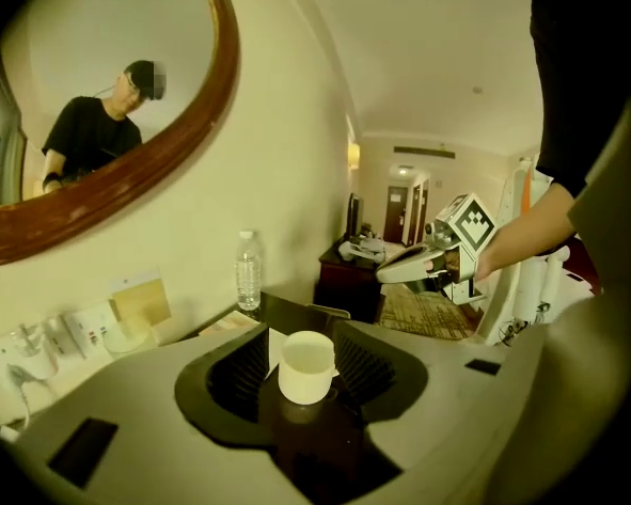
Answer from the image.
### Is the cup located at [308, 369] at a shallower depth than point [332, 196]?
yes

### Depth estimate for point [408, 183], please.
roughly 352 cm

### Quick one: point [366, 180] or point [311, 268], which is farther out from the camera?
point [366, 180]

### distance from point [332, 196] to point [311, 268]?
roughly 68 cm

